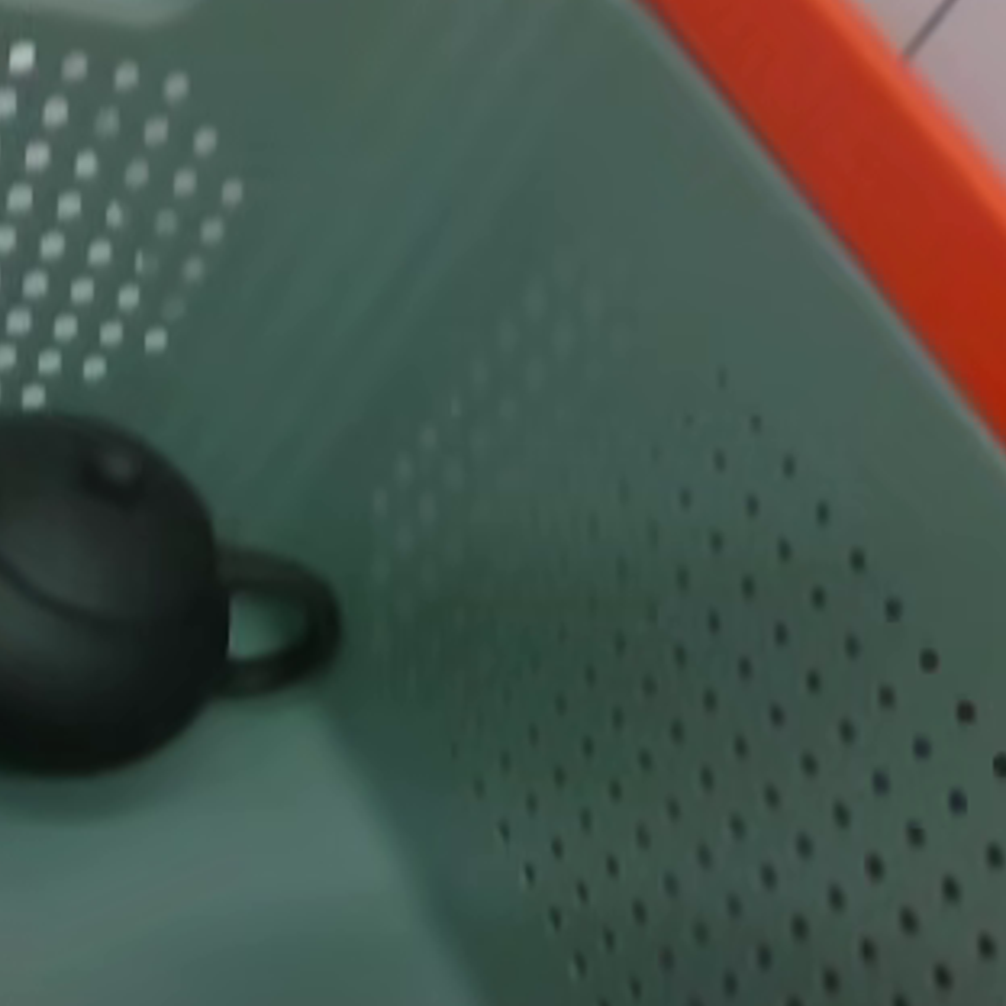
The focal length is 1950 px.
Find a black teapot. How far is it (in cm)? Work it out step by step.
Position in the image: (40, 585)
Endpoints: (83, 422), (93, 770)
Size in pixels = sqrt((93 - 83)**2 + (770 - 422)**2) = 348 px
Real size ~ 7.0 cm
Depth = focal length * real size / size in pixels = 1950 * 7.0 / 348 = 39.2 cm
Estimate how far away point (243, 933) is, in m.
0.382
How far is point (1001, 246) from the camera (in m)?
0.290
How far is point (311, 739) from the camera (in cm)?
42.4
